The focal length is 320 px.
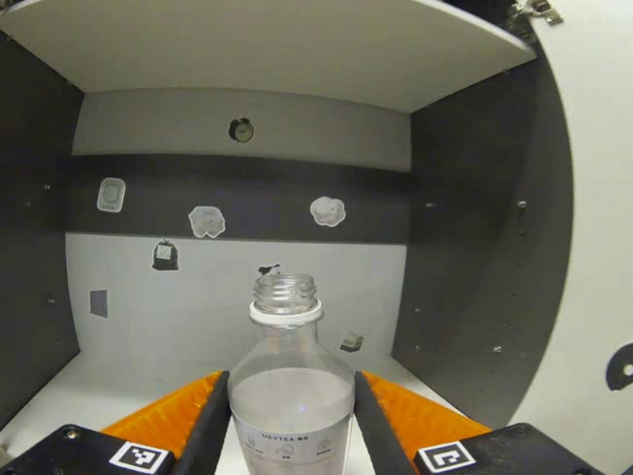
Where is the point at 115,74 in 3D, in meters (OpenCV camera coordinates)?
(-0.236, -0.227, 0.266)

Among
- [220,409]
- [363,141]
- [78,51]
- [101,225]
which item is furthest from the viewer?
[363,141]

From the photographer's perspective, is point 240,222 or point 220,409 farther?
point 240,222

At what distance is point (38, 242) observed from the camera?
24.6 centimetres

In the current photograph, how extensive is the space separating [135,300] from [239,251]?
16.2cm

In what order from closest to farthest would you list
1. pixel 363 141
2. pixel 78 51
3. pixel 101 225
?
pixel 78 51 < pixel 101 225 < pixel 363 141

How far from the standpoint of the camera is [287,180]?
15.14 inches

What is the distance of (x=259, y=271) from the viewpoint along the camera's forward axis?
38.9 cm

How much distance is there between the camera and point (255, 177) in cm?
37.4

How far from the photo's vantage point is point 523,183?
0.233m

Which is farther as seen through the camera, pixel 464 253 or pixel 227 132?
pixel 227 132

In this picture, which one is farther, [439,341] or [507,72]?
[439,341]

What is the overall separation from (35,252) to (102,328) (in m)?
0.162

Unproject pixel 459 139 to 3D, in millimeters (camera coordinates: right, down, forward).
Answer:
(171, -131, 323)

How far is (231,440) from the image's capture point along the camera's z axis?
0.742 feet

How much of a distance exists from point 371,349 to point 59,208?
501 millimetres

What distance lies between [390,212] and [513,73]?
0.269 meters

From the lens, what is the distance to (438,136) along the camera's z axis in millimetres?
364

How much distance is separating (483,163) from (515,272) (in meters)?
0.133

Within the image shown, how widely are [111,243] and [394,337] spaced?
1.434ft

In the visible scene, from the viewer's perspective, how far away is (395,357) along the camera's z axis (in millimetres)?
439

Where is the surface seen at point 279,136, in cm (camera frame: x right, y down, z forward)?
(-4.5, -14.8, 37.6)

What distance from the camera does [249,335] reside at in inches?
15.61
